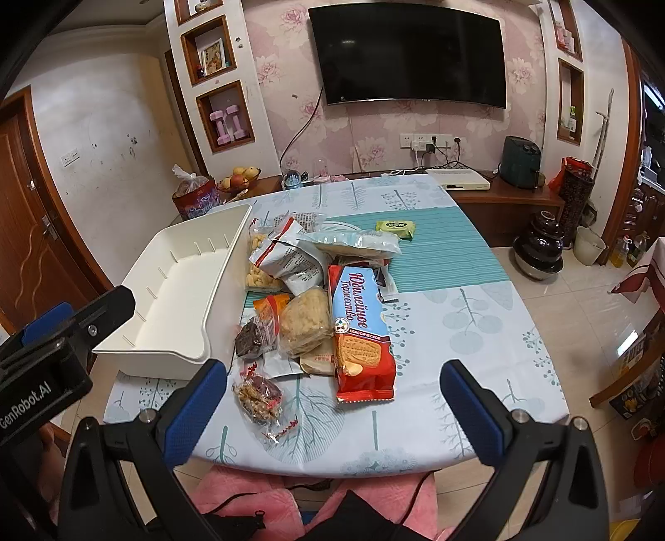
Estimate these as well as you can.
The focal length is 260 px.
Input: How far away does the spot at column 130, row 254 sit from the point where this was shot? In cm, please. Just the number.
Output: 166.9
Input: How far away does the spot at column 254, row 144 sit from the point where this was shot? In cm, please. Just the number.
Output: 123.5
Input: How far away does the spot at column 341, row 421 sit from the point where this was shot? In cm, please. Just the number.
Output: 23.4
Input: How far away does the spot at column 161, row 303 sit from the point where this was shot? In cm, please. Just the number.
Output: 41.8
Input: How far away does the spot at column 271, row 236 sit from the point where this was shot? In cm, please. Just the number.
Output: 33.5
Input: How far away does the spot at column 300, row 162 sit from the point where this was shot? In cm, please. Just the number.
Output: 141.3
